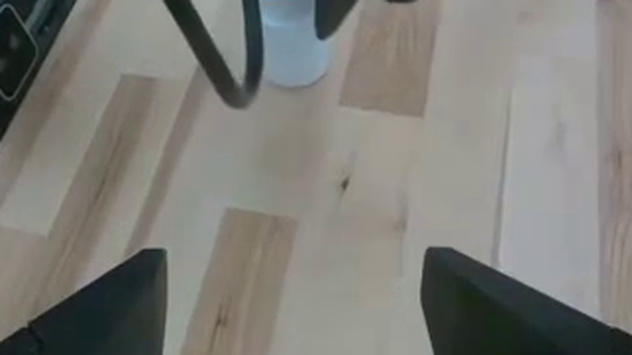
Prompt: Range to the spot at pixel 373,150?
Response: Approximately 13.5 inches.

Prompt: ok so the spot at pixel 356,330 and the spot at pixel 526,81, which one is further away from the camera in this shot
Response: The spot at pixel 526,81.

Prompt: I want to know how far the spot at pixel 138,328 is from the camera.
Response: Approximately 3.3 inches.

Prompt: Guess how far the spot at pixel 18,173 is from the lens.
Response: Approximately 13.2 inches.

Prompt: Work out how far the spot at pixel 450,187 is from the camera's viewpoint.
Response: Approximately 13.0 inches.

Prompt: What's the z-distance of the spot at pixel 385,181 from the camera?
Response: Approximately 13.1 inches.

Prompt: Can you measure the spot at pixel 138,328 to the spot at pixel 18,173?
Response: Approximately 11.4 inches.

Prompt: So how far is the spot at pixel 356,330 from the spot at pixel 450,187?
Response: Approximately 3.5 inches.

